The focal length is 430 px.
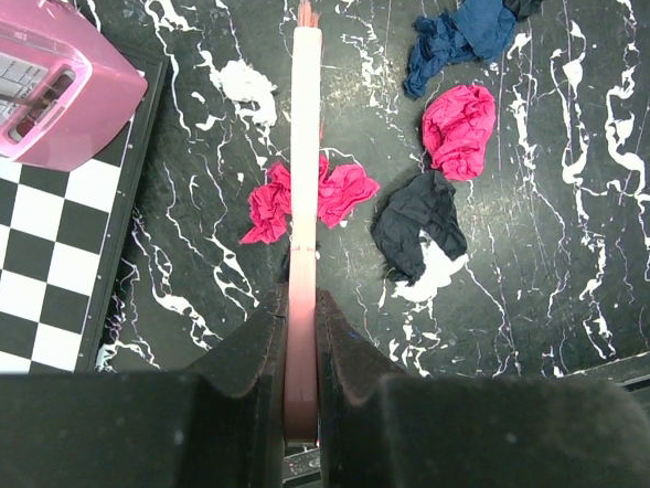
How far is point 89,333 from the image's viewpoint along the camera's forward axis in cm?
34.3

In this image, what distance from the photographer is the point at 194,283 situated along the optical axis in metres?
0.360

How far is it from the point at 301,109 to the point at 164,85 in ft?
0.731

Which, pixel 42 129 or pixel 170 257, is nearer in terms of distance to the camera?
pixel 42 129

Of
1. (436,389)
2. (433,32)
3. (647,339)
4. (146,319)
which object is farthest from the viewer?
(647,339)

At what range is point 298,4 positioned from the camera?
31.1cm

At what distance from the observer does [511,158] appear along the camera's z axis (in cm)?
34.9

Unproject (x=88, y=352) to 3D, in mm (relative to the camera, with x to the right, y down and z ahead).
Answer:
(-195, 90, 347)

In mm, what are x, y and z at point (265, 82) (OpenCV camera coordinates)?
(-45, -123, 327)

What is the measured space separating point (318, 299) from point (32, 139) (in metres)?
0.223

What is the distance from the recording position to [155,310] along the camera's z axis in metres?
0.364

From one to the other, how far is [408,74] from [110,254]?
0.268 meters

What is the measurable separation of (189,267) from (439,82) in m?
0.248

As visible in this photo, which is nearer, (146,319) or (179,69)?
(179,69)

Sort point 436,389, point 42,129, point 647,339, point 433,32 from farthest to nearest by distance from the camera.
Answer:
1. point 647,339
2. point 433,32
3. point 42,129
4. point 436,389

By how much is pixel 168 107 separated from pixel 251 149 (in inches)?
2.79

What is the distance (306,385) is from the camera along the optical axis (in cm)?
11.1

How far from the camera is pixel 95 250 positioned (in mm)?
328

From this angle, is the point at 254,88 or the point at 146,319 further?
the point at 146,319

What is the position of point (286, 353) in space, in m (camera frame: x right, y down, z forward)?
(-0.010, 0.029, 0.113)

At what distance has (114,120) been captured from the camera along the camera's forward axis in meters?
0.294

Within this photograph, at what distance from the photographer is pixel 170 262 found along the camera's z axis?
1.164ft

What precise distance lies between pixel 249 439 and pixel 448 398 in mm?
33
